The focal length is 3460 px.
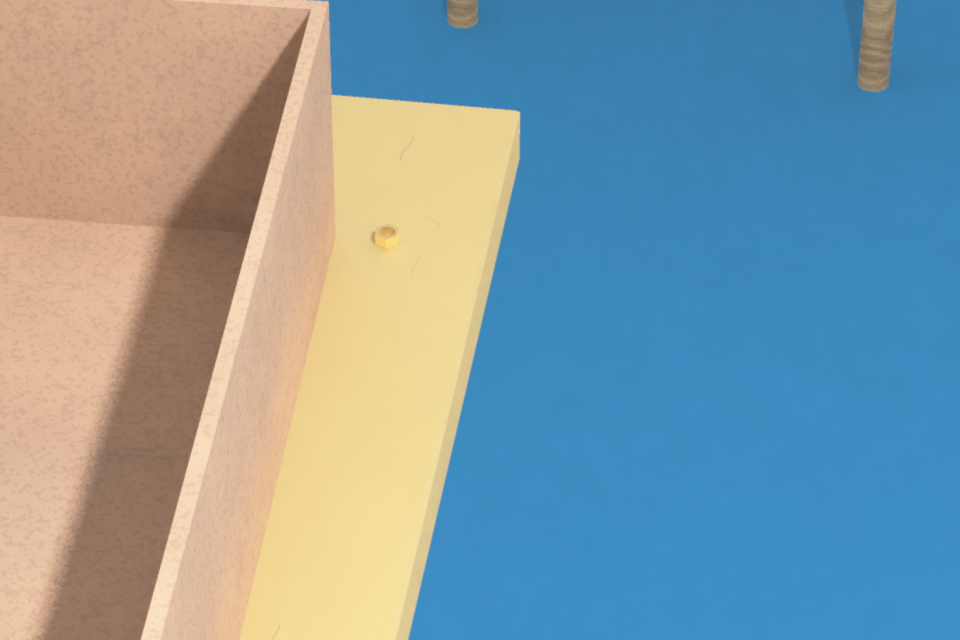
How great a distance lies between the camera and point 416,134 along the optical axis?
60.71 inches

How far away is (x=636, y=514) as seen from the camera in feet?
8.651

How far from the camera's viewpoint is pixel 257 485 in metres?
1.307

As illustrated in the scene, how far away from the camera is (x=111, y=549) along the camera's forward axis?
132.4 centimetres

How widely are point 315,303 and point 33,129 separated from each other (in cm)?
14.3

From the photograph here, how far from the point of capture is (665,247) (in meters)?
2.898

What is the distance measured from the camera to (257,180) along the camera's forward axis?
1.462 metres

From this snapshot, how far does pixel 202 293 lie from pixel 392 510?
156mm

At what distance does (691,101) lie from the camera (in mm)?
3064

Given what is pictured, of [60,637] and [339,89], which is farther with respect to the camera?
[339,89]

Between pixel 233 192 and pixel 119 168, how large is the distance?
1.94 inches

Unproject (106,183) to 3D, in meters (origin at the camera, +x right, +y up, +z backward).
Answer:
(-0.159, 0.058, -1.472)

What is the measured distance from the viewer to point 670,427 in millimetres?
2717

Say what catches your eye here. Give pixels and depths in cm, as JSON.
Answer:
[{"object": "nut", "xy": [386, 232], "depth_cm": 148.2}]

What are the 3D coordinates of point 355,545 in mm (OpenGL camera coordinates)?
(-48, -87, -1330)

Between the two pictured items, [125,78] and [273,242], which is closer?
[273,242]

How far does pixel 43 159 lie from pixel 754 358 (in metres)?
1.381

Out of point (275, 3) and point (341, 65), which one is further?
point (341, 65)
